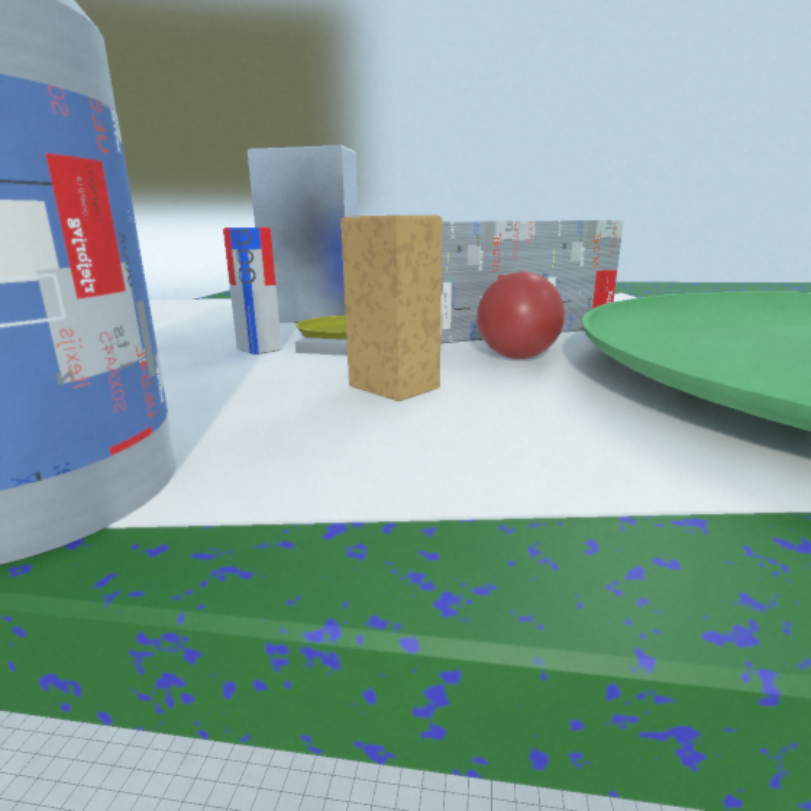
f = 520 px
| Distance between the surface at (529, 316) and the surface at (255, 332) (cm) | 13.1 centimeters |
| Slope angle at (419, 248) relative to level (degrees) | 90 degrees |
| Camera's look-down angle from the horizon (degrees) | 19 degrees |
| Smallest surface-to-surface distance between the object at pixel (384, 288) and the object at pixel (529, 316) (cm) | 4.2 centimeters |
